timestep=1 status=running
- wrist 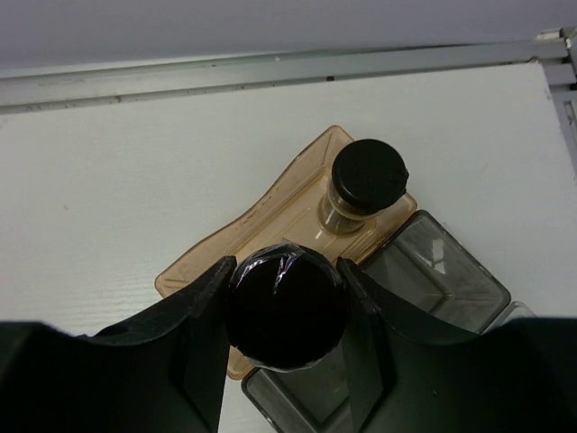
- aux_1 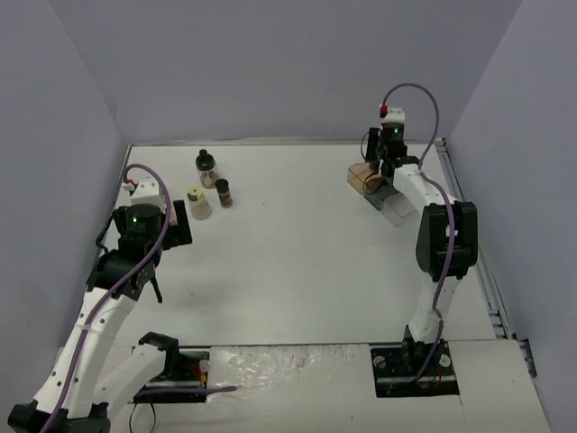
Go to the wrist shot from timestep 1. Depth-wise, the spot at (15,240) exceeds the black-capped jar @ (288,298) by 0.163 m.
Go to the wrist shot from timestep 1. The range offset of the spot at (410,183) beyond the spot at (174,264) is 0.081 m.
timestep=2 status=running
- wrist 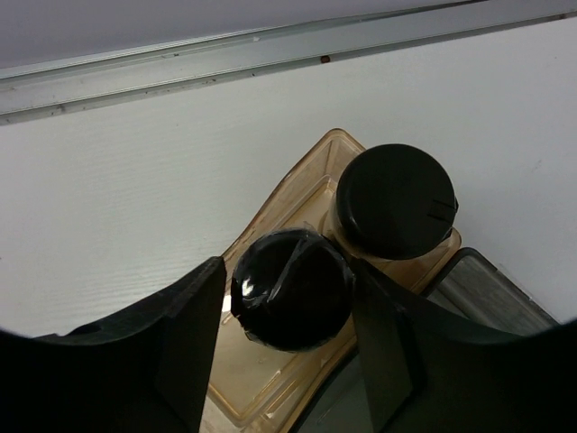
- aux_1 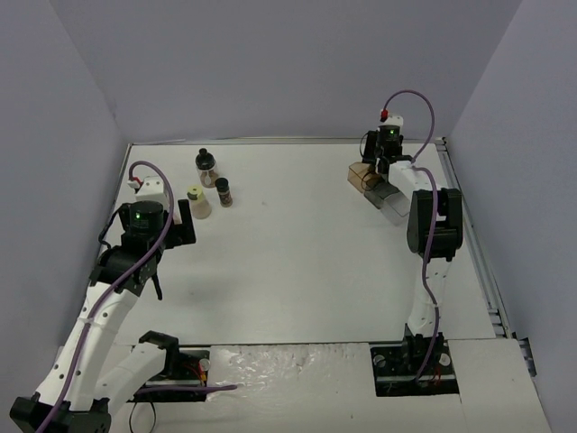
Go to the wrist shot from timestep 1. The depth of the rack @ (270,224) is 0.286 m.
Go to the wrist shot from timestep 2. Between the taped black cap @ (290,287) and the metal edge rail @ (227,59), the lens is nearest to the taped black cap.
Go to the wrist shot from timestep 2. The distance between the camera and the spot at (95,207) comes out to 0.230 m.
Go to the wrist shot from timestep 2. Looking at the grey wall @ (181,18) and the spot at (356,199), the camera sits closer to the spot at (356,199).
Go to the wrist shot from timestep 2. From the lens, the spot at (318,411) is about 0.207 m away.
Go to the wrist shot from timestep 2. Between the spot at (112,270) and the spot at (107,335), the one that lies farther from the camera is the spot at (112,270).
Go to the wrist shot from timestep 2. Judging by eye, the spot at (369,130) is 0.234 m from the camera.
